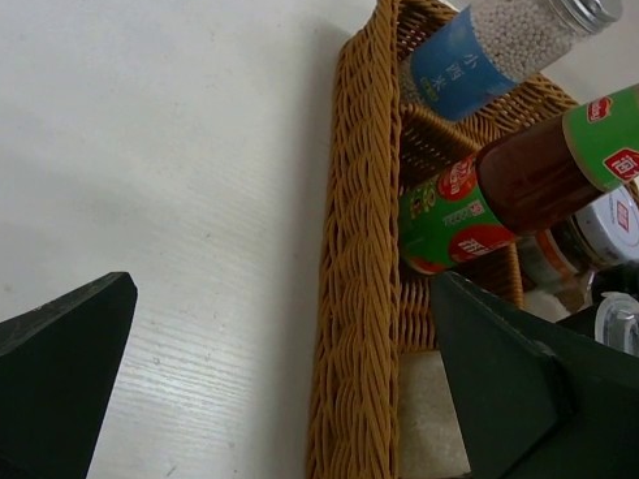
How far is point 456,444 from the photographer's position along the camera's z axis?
0.763 ft

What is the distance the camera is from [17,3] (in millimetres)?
245

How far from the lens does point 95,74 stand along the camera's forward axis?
25.6 centimetres

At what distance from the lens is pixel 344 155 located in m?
0.315

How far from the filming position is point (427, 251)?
0.951 ft

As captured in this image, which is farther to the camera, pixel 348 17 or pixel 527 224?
pixel 348 17

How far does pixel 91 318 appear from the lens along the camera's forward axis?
120mm

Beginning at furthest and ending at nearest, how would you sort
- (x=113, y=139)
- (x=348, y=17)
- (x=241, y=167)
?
(x=348, y=17) > (x=241, y=167) > (x=113, y=139)

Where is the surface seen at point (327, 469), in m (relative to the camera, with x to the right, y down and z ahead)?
(0.003, 0.104, 0.231)

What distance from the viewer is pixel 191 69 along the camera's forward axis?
296mm

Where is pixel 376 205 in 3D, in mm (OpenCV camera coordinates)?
(28, -17, 253)

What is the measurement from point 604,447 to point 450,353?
66mm

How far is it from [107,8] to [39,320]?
0.237 m

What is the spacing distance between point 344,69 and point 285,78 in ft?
0.148

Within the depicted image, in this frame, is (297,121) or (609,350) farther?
(297,121)

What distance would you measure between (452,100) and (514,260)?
110 millimetres

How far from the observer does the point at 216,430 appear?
0.746 feet

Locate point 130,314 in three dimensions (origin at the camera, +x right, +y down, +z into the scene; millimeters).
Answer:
(-56, 22, 148)

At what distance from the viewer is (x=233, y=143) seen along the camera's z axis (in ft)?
0.963

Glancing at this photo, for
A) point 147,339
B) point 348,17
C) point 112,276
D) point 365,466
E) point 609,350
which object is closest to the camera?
point 609,350

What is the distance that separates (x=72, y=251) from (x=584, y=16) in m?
0.283

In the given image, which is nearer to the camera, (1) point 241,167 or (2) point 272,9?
(1) point 241,167

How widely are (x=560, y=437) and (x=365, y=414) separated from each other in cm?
14.5
